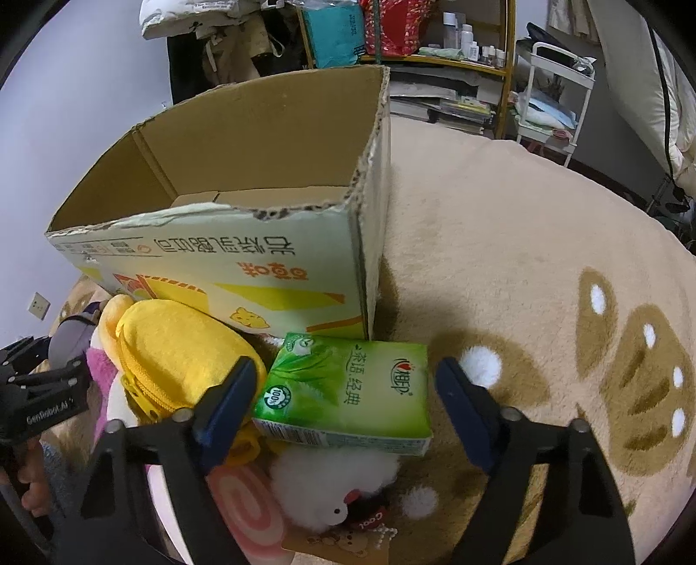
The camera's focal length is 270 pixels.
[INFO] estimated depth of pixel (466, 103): 69.4 cm
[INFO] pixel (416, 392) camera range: 10.4 cm
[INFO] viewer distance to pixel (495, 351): 14.5 cm
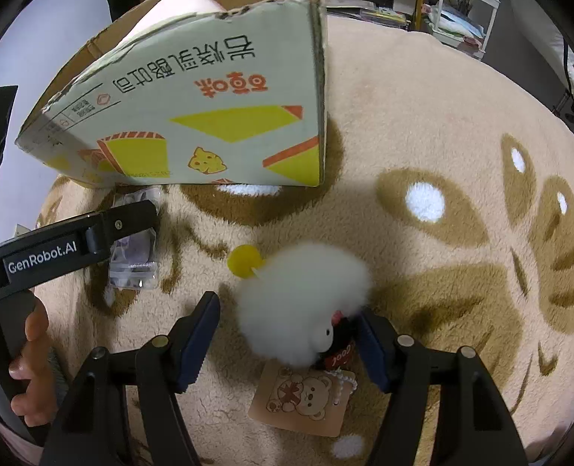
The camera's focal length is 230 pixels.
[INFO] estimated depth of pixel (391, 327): 7.8 cm
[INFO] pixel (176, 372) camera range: 5.9 cm
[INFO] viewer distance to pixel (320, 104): 7.4 cm
